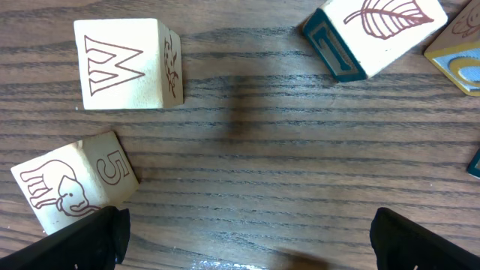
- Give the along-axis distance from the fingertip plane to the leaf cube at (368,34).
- Approx. 1.5 cm
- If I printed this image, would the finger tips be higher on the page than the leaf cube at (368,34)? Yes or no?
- No
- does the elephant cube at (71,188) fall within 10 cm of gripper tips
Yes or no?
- Yes
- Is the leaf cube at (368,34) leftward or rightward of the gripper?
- Right
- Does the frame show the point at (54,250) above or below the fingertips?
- Below
